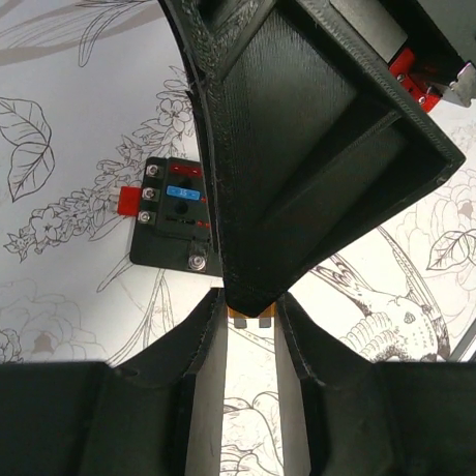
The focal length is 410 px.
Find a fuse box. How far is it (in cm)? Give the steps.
Pixel: (168, 217)
Endpoints: (175, 269), (181, 158)
Size in the image = √((181 - 175)² + (269 - 158)²) = 111 px
Real size ≈ 7.0 cm
Depth = focal length × real size / size in the image = 410 × 7.0 / 111 = 25.9 cm
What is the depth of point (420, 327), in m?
0.292
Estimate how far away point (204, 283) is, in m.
0.267
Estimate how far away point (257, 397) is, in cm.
26.9
